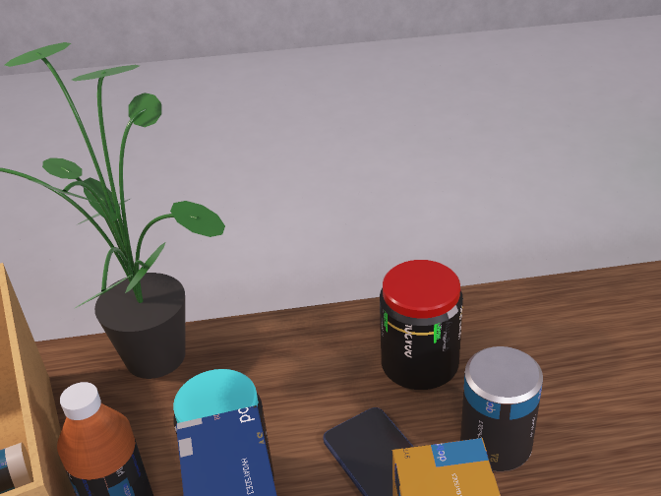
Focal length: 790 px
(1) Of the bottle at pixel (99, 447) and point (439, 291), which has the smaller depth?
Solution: The bottle at pixel (99, 447).
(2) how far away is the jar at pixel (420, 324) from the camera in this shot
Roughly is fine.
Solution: 810 millimetres.
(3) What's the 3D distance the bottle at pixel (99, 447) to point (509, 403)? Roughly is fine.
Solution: 361 millimetres.
